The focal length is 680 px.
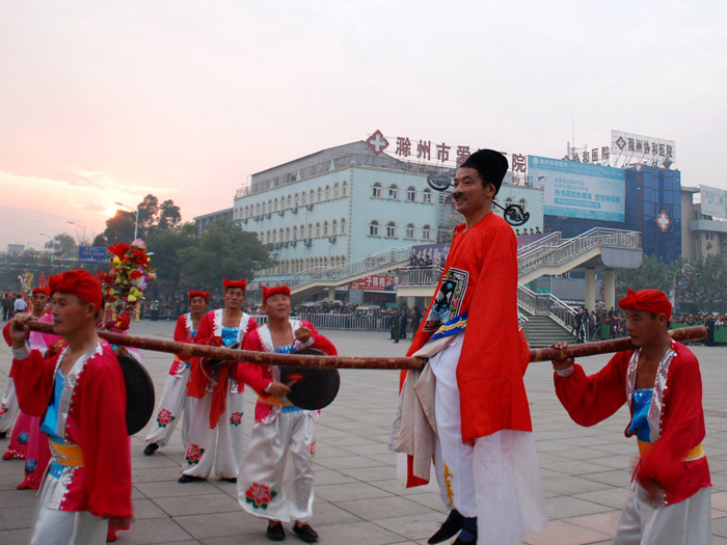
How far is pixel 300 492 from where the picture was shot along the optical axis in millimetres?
4774

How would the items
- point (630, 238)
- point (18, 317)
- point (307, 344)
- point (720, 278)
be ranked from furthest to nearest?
point (720, 278) > point (630, 238) > point (307, 344) > point (18, 317)

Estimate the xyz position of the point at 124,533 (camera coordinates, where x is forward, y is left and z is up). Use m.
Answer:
(4.50, 1.58, -1.72)

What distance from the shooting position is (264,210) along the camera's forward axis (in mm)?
64493

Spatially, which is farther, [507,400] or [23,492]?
[23,492]

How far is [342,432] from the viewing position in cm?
851

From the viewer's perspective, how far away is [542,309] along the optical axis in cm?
3155

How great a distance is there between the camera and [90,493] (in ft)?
9.26

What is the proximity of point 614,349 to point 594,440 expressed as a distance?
5.21m

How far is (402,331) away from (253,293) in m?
29.9

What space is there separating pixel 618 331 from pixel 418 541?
29.1 metres

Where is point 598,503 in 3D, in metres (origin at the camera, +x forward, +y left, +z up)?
(5.48, -1.88, -1.85)

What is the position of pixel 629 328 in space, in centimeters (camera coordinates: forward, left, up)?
(352, -137, -29)

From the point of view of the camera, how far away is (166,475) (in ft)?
20.5

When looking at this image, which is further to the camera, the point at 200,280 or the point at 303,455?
the point at 200,280

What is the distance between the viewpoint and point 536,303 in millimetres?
31530

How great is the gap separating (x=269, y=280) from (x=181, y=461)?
53.1 m

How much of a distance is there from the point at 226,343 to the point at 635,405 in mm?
4151

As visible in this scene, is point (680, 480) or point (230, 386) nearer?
point (680, 480)

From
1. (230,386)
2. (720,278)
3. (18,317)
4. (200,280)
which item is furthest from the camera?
(720,278)

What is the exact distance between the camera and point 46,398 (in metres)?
3.21

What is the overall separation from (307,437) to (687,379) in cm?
259

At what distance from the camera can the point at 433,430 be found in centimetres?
350
